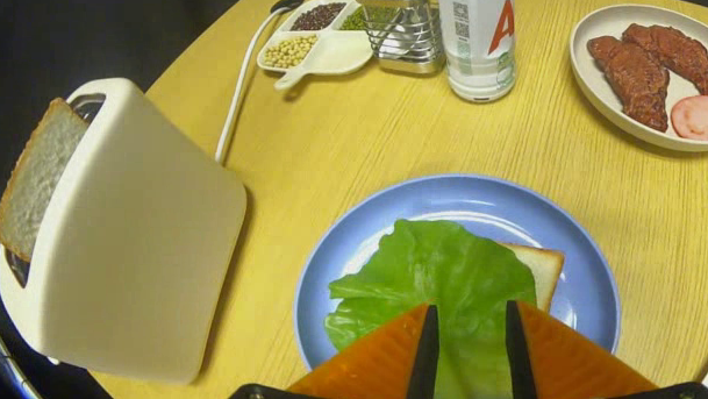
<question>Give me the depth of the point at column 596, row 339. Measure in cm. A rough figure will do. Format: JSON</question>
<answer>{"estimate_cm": 18}</answer>
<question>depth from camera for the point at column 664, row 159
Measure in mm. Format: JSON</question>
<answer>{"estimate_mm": 234}</answer>
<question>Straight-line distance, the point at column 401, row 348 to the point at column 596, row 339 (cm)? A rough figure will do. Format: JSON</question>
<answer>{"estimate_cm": 15}</answer>
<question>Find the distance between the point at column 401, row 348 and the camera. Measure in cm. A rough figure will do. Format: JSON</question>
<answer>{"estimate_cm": 12}</answer>
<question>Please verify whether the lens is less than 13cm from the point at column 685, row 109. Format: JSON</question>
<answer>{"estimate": false}</answer>
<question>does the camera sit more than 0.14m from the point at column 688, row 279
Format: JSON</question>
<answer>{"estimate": true}</answer>
